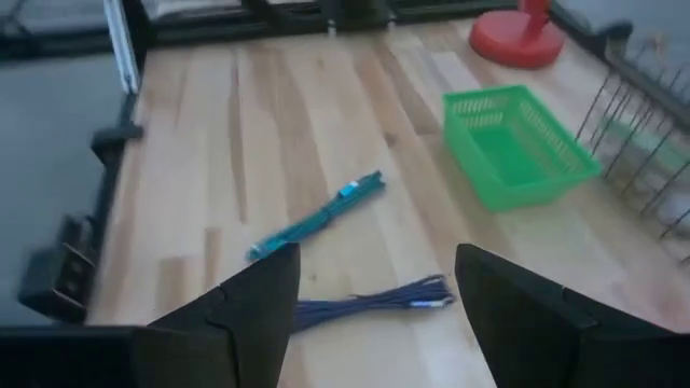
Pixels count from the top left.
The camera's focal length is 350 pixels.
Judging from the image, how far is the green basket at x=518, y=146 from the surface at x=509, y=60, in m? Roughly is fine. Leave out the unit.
0.20

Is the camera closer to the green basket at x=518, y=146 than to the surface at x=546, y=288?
No

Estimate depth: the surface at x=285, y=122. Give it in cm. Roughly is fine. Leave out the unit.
47

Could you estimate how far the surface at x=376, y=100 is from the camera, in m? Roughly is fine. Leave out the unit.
0.50

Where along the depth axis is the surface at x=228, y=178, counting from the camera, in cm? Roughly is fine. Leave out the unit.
41

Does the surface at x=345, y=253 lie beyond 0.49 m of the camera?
No

